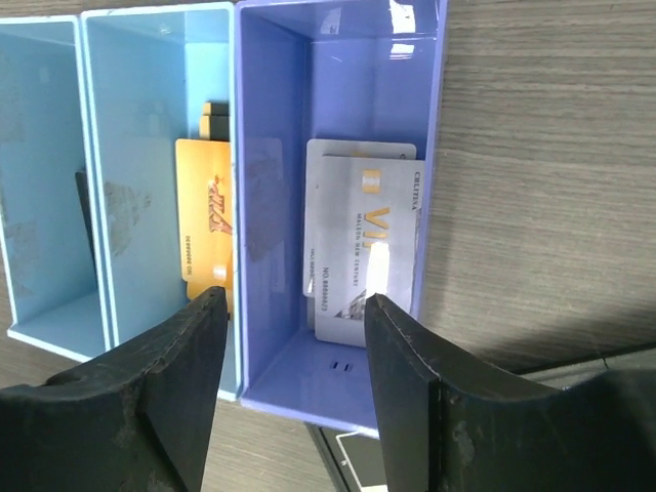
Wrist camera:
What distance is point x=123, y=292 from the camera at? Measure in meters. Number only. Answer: 0.218
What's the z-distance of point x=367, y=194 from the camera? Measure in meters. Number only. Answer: 0.218
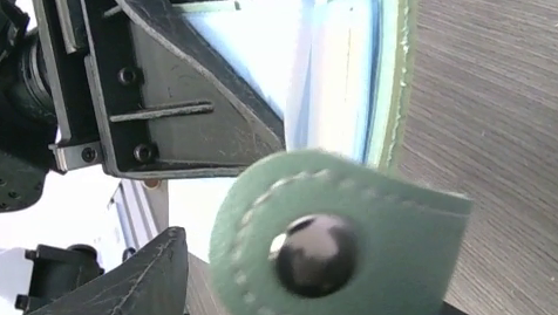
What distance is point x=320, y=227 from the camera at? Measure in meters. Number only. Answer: 0.064
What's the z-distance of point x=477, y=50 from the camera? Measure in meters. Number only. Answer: 0.333
